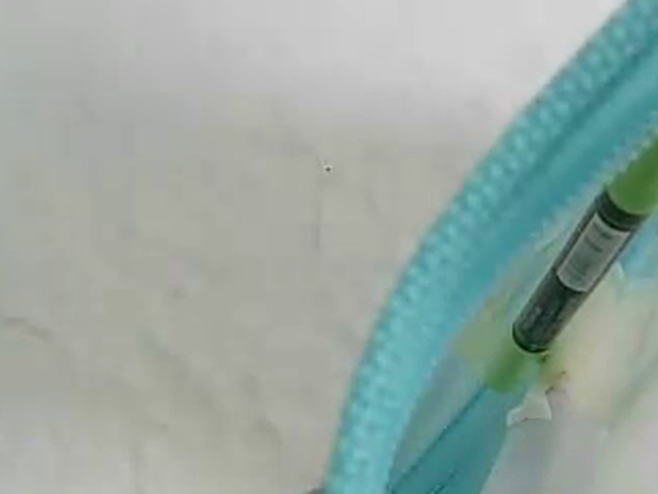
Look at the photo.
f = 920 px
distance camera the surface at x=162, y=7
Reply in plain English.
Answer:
Depth: 31.8 cm.
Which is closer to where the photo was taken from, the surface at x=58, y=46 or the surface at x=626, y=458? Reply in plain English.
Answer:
The surface at x=626, y=458 is nearer the lens.
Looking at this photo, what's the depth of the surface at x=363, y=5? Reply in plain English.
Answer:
The depth is 30.9 cm.
